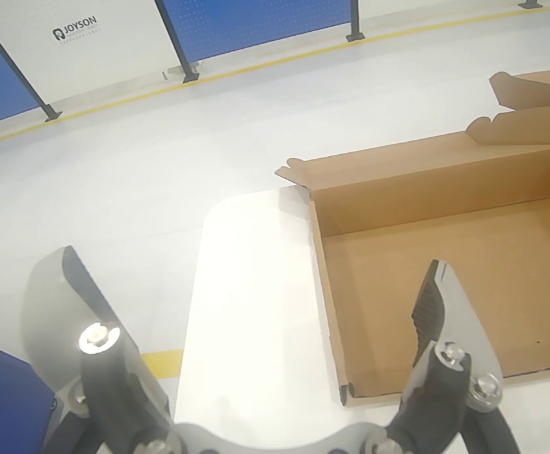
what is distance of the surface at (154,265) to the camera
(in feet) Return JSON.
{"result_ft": 5.0}
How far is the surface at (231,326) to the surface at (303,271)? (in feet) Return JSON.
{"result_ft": 0.4}
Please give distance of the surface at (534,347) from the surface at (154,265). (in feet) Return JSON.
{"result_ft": 4.9}
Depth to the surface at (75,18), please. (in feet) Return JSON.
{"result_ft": 8.8}
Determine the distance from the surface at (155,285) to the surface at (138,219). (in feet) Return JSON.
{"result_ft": 1.7}
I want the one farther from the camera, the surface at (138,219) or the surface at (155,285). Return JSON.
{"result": "surface at (138,219)"}
